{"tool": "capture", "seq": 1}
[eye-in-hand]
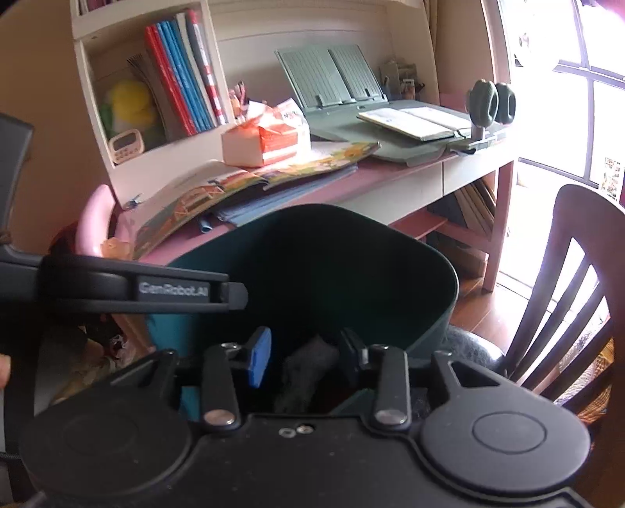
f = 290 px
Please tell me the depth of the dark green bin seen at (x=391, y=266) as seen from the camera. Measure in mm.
284 millimetres
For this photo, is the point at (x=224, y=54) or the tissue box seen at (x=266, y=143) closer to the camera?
the tissue box seen at (x=266, y=143)
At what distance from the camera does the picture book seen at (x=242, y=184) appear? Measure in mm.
336 millimetres
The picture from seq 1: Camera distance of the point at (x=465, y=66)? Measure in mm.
778 millimetres
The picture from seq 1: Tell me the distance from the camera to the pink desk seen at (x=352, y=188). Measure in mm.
379 millimetres
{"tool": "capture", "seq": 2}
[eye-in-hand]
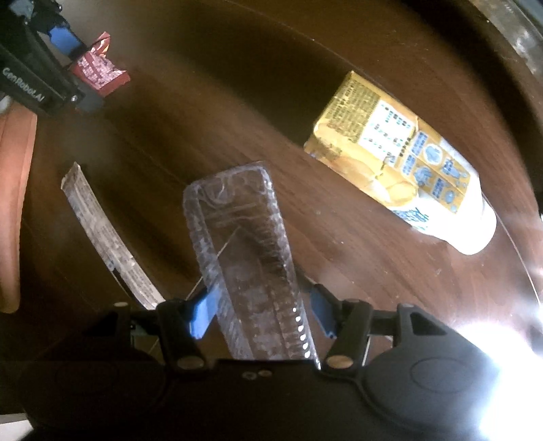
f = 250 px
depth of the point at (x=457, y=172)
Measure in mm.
104 millimetres
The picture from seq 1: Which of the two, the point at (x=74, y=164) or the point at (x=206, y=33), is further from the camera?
the point at (x=74, y=164)
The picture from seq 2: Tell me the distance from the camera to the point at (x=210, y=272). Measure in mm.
116 millimetres
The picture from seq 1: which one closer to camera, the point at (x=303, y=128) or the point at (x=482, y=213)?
the point at (x=303, y=128)
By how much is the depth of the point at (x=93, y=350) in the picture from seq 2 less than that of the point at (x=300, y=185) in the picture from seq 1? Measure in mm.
319 millimetres
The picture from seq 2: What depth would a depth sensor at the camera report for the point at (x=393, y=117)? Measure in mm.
107 millimetres
